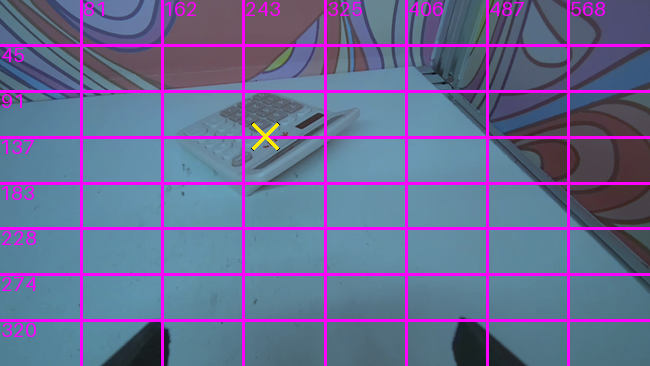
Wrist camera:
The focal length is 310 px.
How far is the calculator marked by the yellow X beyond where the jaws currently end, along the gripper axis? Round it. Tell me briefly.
19cm more.
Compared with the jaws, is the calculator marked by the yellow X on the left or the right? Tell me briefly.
Going by the photo, left.
